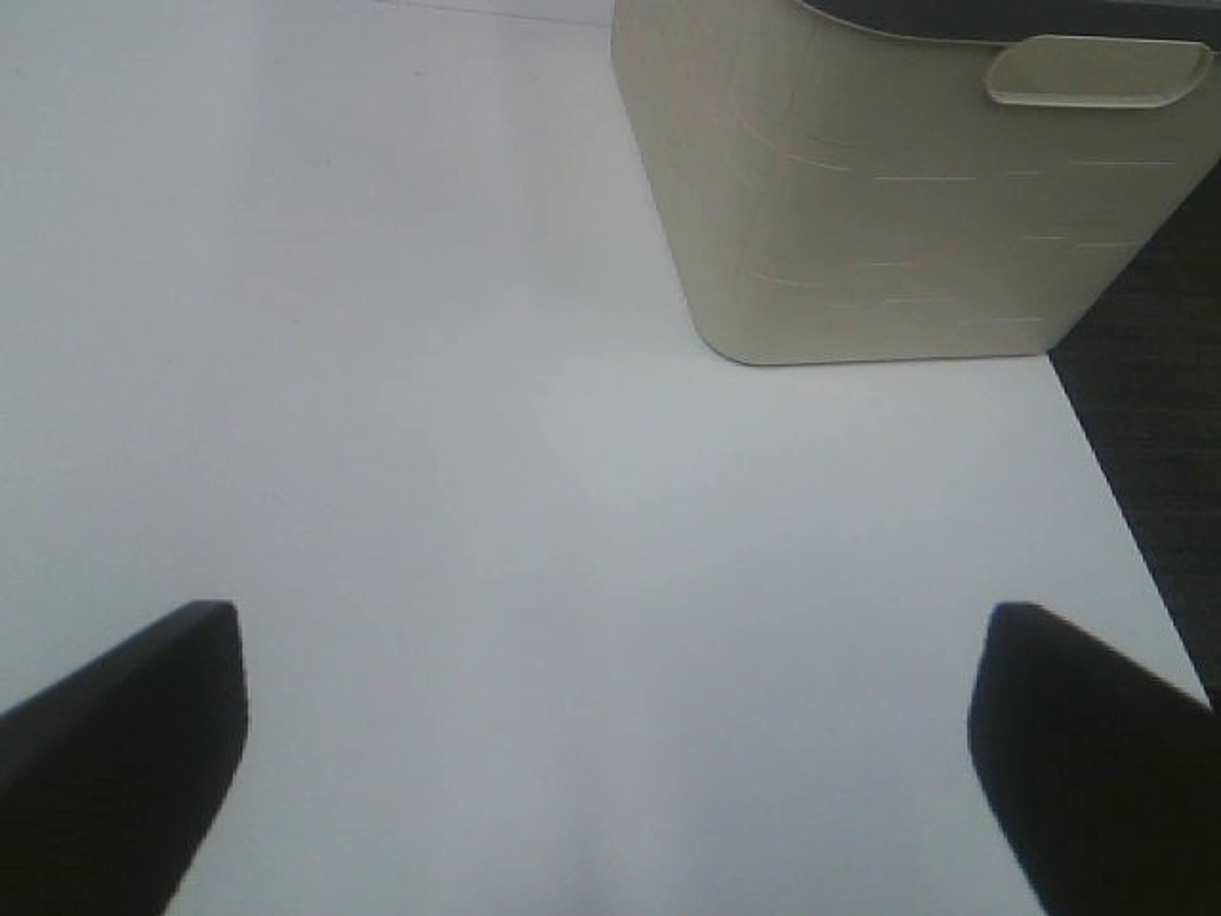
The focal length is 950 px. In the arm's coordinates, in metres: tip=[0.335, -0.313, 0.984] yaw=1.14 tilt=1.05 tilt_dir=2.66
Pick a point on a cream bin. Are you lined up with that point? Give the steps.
Cream bin: pixel (878, 191)
Where the gripper would land, going straight down: below the image
Offset right in the image ≈ 0.131 m
Offset up in the image ≈ 0.280 m
Image right, in the arm's axes = (cos(yaw), sin(yaw)) = (cos(1.14), sin(1.14)) = (0.418, 0.909)
Image up, in the arm's axes = (-sin(yaw), cos(yaw)) = (-0.909, 0.418)
Move = offset right × image right + offset up × image up = 0.131 × (0.418, 0.909) + 0.280 × (-0.909, 0.418) = (-0.200, 0.236) m
New position = tip + move = (0.335, -0.313) + (-0.200, 0.236) = (0.135, -0.077) m
Length of the move = √((-0.200)² + 0.236²) = 0.309 m
Lined up (within 0.02 m)? 0.309 ≥ 0.02, so no
